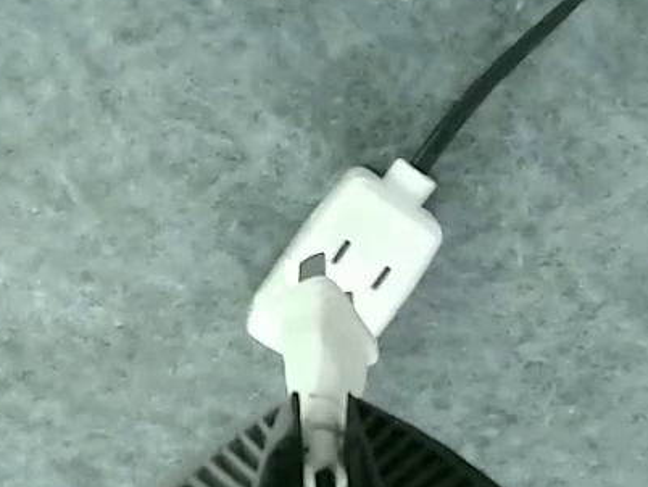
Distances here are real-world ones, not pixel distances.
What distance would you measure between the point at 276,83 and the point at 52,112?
55 mm

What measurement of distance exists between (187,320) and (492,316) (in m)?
0.084

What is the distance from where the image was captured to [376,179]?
17.8 cm

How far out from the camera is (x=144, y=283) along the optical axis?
7.84 inches

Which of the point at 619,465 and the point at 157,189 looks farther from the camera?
the point at 619,465

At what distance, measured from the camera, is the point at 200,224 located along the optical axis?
19.4cm

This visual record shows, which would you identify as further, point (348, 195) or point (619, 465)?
point (619, 465)

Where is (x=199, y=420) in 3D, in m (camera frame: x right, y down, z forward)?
(-0.036, 0.051, 0.211)

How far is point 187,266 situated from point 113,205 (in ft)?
0.079

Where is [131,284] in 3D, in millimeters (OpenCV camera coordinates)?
(-51, 11, 200)

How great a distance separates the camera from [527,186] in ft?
0.617

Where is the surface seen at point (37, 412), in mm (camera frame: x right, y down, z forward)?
(-81, 48, 212)

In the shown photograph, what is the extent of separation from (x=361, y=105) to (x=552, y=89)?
48 millimetres

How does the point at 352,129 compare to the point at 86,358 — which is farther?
the point at 86,358

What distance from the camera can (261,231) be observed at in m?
0.194

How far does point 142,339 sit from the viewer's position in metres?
0.204

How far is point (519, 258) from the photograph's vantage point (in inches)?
7.64

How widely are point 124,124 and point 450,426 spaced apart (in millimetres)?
122

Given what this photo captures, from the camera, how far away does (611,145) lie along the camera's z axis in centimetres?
18.5

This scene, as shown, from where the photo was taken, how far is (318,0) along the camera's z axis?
17.7 centimetres

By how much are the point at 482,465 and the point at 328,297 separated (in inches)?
3.95
